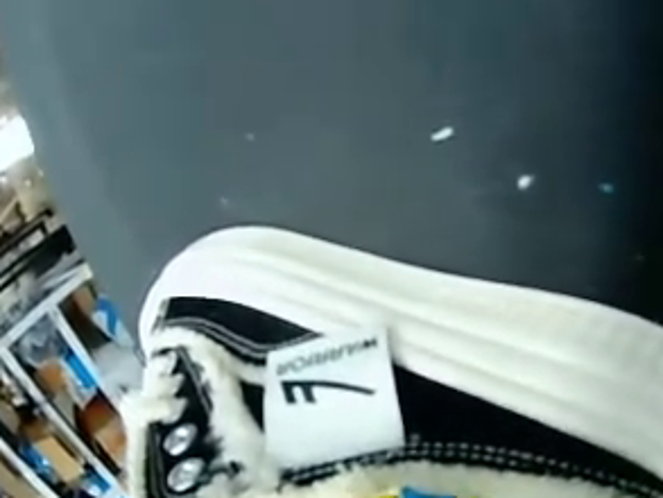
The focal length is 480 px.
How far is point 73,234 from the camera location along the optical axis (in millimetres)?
481

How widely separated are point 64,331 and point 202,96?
2.774 meters

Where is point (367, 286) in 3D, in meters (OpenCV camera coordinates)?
(0.010, 0.011, 0.137)

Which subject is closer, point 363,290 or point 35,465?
point 363,290

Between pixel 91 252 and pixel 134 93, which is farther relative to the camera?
pixel 91 252

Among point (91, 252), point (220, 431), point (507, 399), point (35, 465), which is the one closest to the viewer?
point (507, 399)

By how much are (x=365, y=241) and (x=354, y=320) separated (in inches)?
1.34

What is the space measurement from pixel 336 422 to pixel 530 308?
5.5 cm

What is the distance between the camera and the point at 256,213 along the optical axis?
19.0 centimetres

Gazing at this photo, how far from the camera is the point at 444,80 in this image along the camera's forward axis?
105 millimetres

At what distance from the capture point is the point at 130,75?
203 millimetres

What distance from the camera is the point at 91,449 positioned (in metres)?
2.579

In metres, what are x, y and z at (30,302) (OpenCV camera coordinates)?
(-1.789, 0.234, 2.378)

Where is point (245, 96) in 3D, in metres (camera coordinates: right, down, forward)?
(-0.031, -0.052, 0.155)

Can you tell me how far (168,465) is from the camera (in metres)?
0.117

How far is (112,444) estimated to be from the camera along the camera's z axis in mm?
2526

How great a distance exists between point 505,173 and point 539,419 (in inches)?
2.25

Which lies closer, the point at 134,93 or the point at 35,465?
the point at 134,93

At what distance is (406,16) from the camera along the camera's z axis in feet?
0.334

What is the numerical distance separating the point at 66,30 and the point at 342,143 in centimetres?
21.7

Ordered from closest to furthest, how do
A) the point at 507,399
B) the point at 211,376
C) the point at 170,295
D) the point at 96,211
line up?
the point at 507,399 → the point at 211,376 → the point at 170,295 → the point at 96,211

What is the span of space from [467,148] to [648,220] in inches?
1.81

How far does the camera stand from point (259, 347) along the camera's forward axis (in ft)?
0.464
